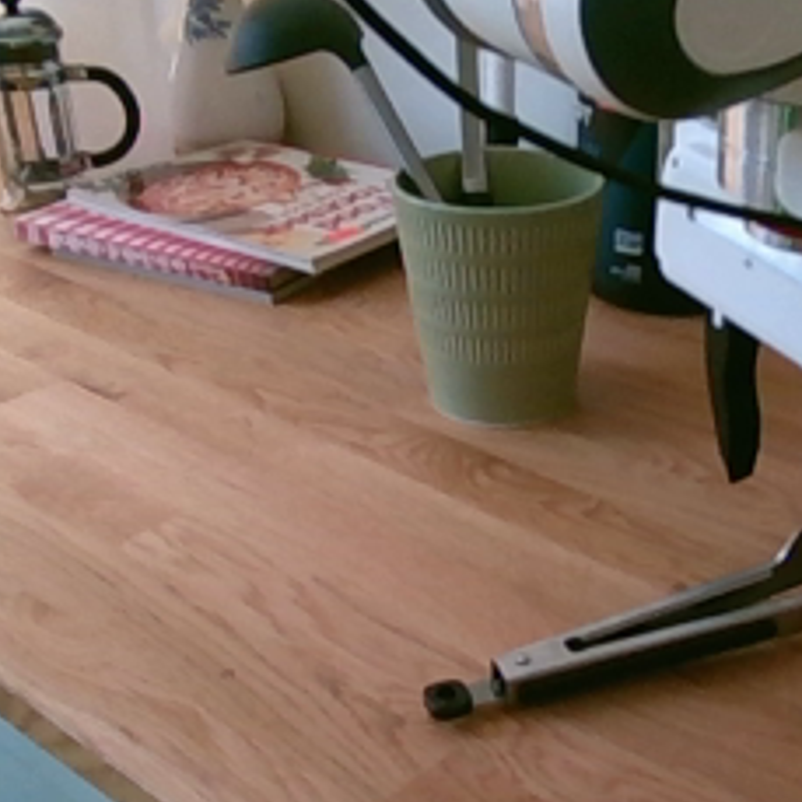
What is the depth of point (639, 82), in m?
0.475
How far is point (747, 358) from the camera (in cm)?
68.1
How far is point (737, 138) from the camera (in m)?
0.563
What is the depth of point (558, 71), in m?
0.507
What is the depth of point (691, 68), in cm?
46.9
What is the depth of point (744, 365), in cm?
68.2
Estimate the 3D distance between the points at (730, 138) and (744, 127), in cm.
1.2
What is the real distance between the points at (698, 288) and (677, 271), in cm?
1.8
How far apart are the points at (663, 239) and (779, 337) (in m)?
0.094
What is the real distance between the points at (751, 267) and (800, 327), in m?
0.040
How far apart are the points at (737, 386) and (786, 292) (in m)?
0.084
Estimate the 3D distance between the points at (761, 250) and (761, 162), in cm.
6.8
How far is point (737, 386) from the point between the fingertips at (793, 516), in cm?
7.1
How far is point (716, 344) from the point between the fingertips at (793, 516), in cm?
9.4
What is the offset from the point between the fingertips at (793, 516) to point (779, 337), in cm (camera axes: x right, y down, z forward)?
-1.7, -8.0, -6.7
